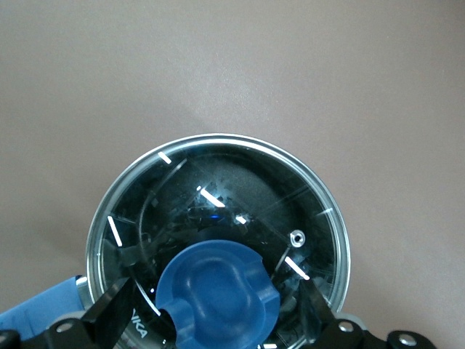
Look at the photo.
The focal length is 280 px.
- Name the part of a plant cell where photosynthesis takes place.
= The chloroplast
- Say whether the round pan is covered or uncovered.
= The pan is covered by its lid.
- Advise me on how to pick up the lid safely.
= Grip it firmly by the knob in the middle and lift it straight up, as it could be hot if it was just used for cooking.
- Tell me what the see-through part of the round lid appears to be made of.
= Clear glass
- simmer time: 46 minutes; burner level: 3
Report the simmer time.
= The simmer time is 46 minutes.
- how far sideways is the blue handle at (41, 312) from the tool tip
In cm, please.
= left 11.7
